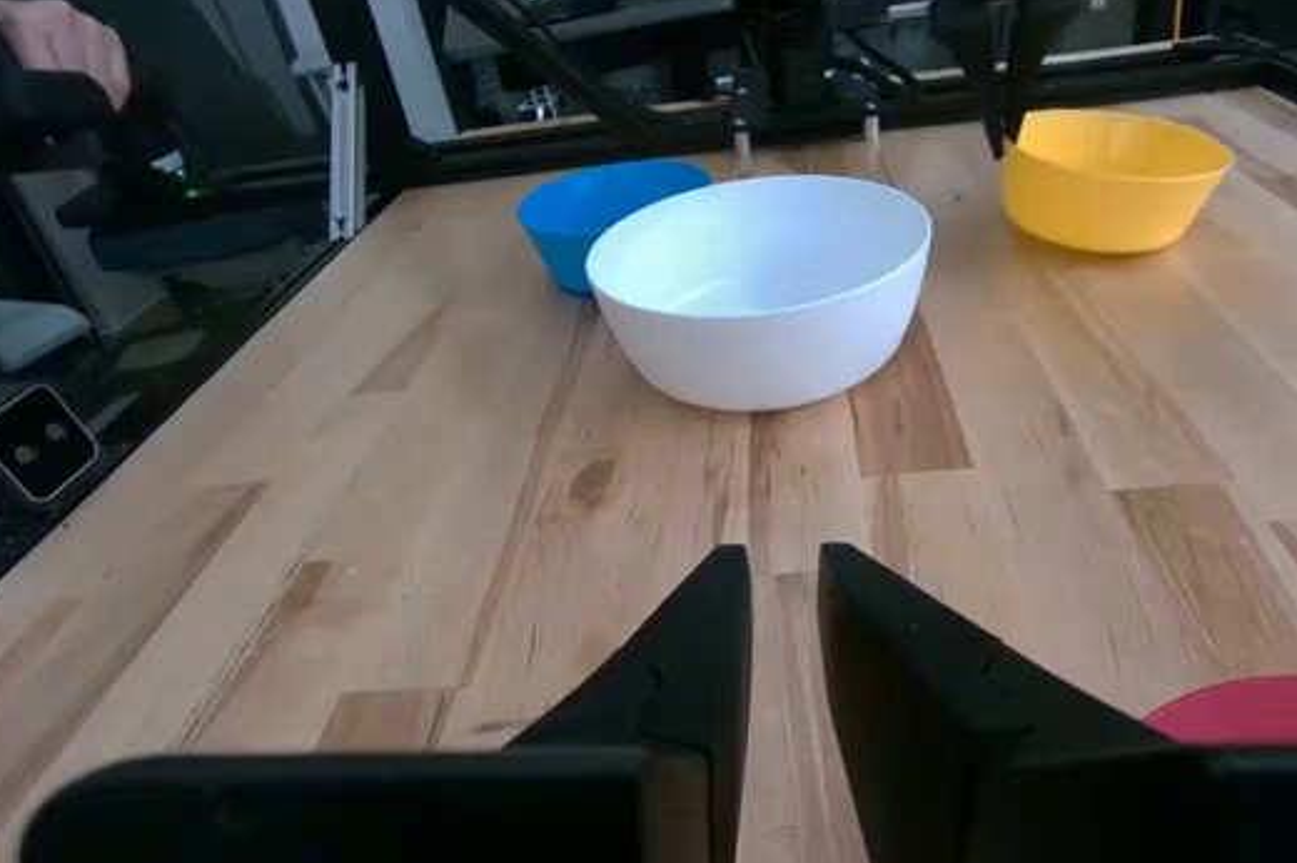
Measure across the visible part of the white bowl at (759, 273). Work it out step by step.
True size ~ 13.0 cm
Opposite edges: (602, 307), (921, 280)
Size in the image = sqrt((921 - 602)**2 + (307 - 280)**2) = 320 px
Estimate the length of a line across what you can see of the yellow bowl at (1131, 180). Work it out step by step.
True size ~ 9.9 cm
Opposite edges: (1005, 165), (1204, 198)
Size in the image = sqrt((1204 - 1005)**2 + (198 - 165)**2) = 202 px
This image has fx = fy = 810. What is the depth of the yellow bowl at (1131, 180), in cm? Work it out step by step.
Distance = focal length * true size / size in the image = 810 * 9.9 / 202 = 39.7 cm
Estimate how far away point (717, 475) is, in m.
0.329
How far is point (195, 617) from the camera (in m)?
0.301
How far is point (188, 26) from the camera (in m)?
0.773
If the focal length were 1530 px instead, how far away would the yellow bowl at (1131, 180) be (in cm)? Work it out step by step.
Distance = focal length * true size / size in the image = 1530 * 9.9 / 202 = 75.0 cm
